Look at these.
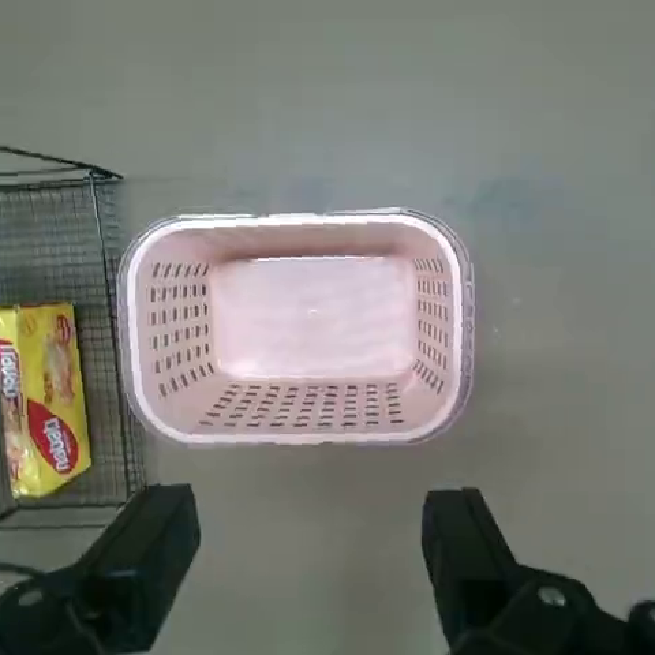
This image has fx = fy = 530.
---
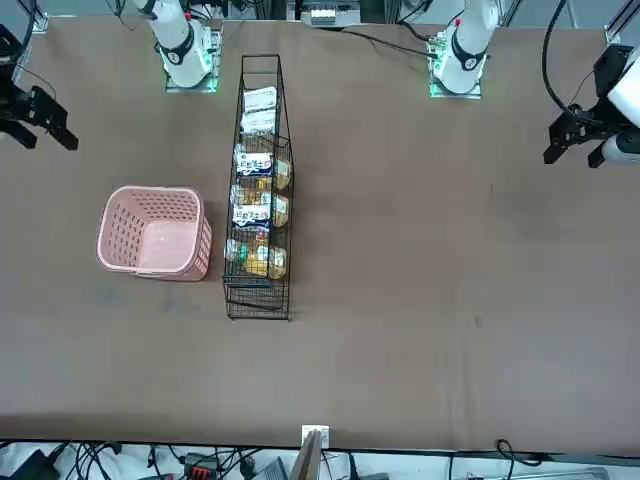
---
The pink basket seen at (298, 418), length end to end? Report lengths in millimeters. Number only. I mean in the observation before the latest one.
301
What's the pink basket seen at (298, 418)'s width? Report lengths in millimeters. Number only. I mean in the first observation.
199
